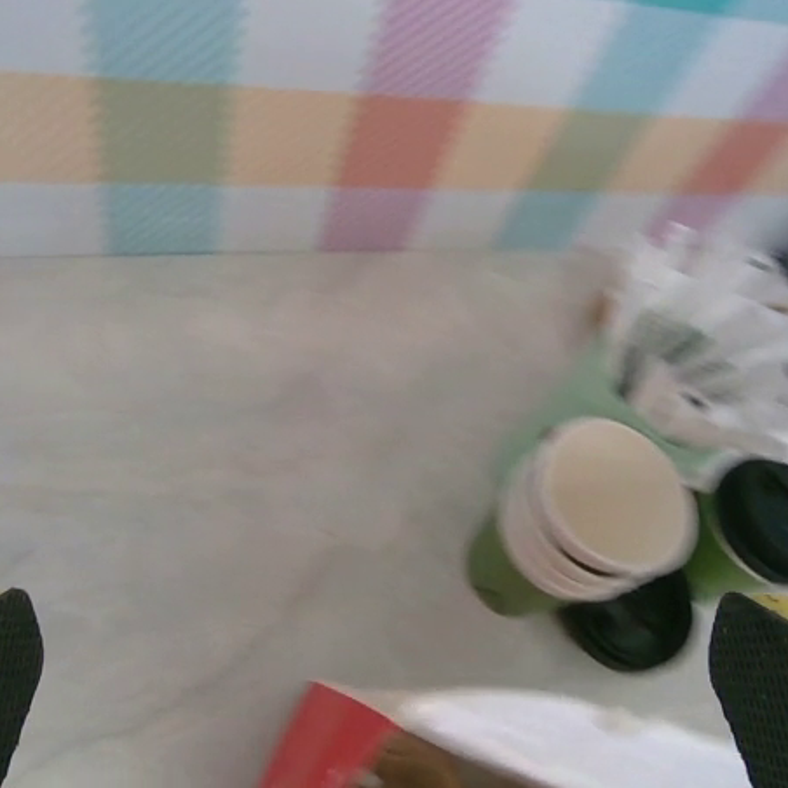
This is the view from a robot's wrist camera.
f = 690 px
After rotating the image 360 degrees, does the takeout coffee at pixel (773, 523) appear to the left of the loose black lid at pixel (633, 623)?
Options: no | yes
no
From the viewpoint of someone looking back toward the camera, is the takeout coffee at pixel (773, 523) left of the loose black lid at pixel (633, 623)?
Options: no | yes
yes
